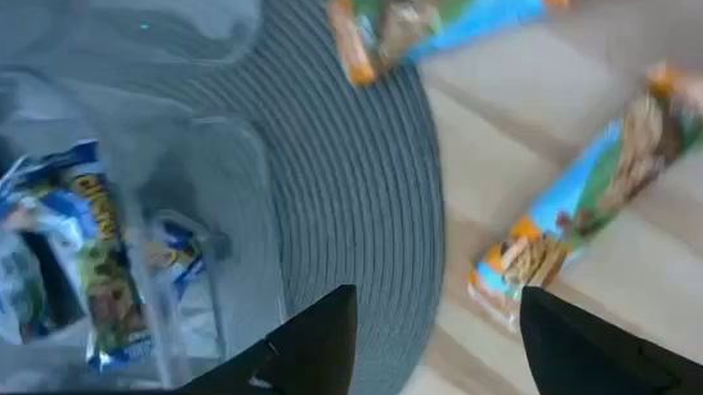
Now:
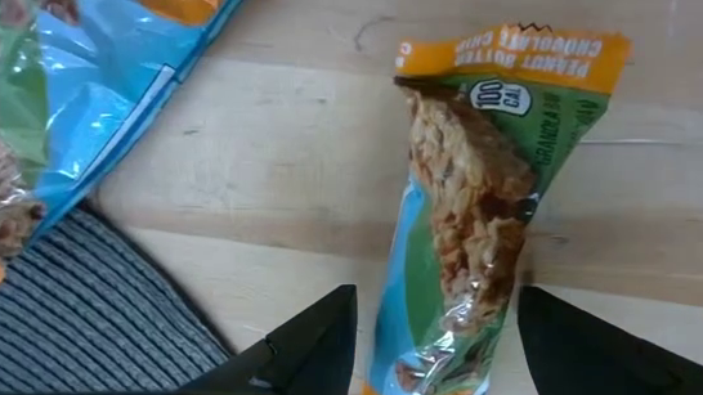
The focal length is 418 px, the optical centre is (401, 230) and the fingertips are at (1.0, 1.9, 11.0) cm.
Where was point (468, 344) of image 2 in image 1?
[601, 215]
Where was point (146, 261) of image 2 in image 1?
[425, 112]
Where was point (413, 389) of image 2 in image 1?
[561, 227]
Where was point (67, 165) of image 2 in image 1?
[442, 40]
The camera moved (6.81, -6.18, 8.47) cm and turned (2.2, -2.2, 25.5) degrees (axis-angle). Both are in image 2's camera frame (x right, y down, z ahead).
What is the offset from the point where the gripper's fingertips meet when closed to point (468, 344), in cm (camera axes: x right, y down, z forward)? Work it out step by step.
In image 1: (601, 215)
Lens distortion: small
Without the rotation = (601, 215) rotated by (-2.2, 2.2, -25.5) degrees = (597, 141)
Shift in y = 141 - 344 = -203 px
Pixels from centre = 141 - 230 = -89 px
Depth = (focal length · move down - pixels from centre · move ahead) / shift = (418 · (-6.18) - (-89) · 8.47) / (-203) = (-2583.24 - (-753.83)) / (-203) = -1829.41 / (-203) = 9.0 cm
Right of the camera = (x - centre x) · depth / focal length = (468 - 401) · 9.0 / 418 = 1.4 cm
Down from the camera = (y - centre y) · depth / focal length = (344 - 230) · 9.0 / 418 = 2.5 cm
Offset = (right, down, depth) - fingertips = (1.4, 2.5, 9.0) - (1.0, 1.9, 11.0) = (0.4, 0.6, -2.0) cm
Between the fingers? yes
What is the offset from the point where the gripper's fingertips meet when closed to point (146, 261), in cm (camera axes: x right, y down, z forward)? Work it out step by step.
In image 1: (425, 112)
Lens distortion: small
Without the rotation = (425, 112) rotated by (-2.2, 2.2, -25.5) degrees = (391, 126)
Shift in x = 391 - 146 = 245 px
Pixels from centre = 391 - 401 = -10 px
Depth = (focal length · move right - pixels from centre · move ahead) / shift = (418 · 6.81 - (-10) · 8.47) / 245 = (2846.58 - (-84.7)) / 245 = 2931.28 / 245 = 12.0 cm
Right of the camera = (x - centre x) · depth / focal length = (146 - 401) · 12.0 / 418 = -7.3 cm
Down from the camera = (y - centre y) · depth / focal length = (261 - 230) · 12.0 / 418 = 0.9 cm
Offset = (right, down, depth) - fingertips = (-7.3, 0.9, 12.0) - (1.0, 1.9, 11.0) = (-8.3, -1.0, 1.0) cm
Between the fingers? no
